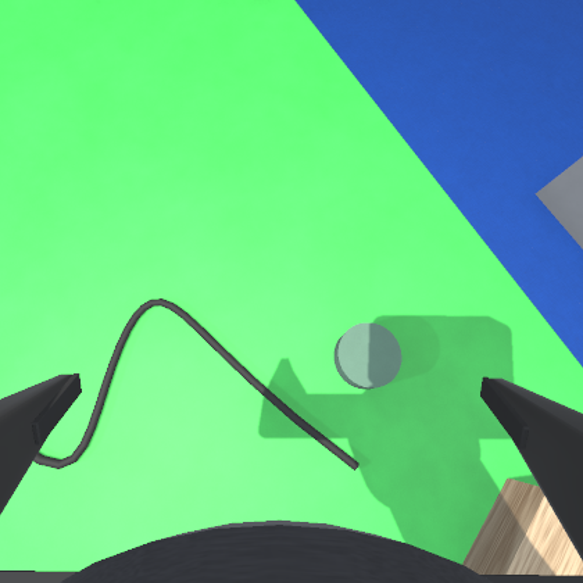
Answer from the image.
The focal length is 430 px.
Measured from the fingertips, the block is 25.5 cm away.
The distance from the fingertips to the cap is 22.7 cm.
